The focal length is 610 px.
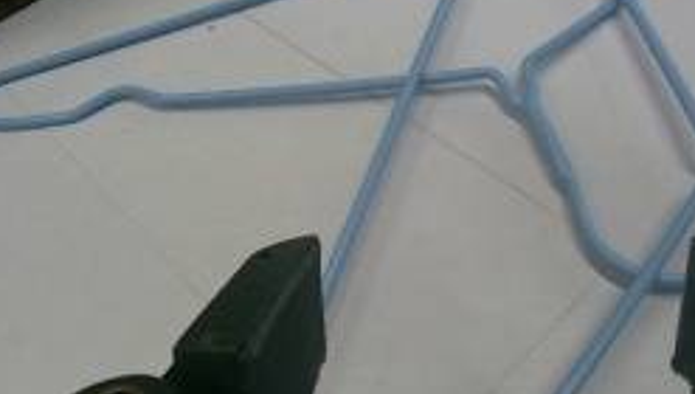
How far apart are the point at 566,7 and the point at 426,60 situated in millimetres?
62

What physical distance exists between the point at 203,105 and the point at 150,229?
0.187ft

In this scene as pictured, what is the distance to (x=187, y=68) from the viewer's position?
0.263m

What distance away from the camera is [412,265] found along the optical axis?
0.181 metres

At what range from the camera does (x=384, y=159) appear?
0.201 metres

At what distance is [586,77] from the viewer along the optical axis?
0.212 m

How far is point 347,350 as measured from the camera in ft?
0.554

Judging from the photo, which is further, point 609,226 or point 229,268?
point 229,268

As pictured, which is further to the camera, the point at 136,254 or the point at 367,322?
the point at 136,254

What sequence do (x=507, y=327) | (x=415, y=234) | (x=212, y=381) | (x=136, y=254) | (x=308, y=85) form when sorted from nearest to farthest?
(x=212, y=381)
(x=507, y=327)
(x=415, y=234)
(x=136, y=254)
(x=308, y=85)

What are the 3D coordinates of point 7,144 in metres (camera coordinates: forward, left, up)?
(0.257, 0.128, 0.019)

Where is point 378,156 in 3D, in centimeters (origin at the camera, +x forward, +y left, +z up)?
(20.2, -1.1, 1.3)

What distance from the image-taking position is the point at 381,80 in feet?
0.751

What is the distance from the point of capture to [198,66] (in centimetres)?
26.3

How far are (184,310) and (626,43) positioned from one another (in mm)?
179

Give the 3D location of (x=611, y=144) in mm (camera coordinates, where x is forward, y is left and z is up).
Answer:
(191, -86, 17)

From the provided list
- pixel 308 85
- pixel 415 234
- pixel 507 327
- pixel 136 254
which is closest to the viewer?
pixel 507 327

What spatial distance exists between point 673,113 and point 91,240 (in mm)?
199

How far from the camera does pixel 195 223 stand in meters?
0.211

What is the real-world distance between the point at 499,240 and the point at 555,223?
0.71 inches

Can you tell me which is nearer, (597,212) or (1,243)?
(597,212)

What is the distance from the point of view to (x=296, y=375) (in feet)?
0.290

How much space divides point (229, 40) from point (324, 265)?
4.87 inches
